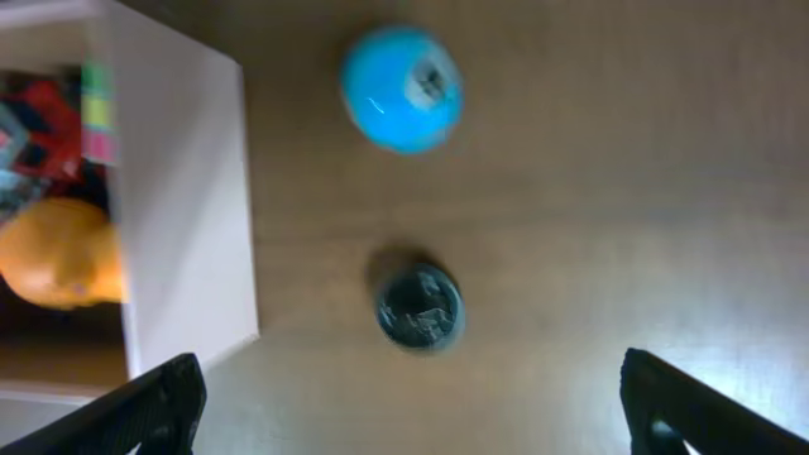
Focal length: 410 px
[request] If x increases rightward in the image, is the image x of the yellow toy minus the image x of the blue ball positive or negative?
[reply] Negative.
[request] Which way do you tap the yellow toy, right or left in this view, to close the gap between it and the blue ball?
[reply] Right.
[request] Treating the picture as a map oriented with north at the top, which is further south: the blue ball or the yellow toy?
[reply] The yellow toy.
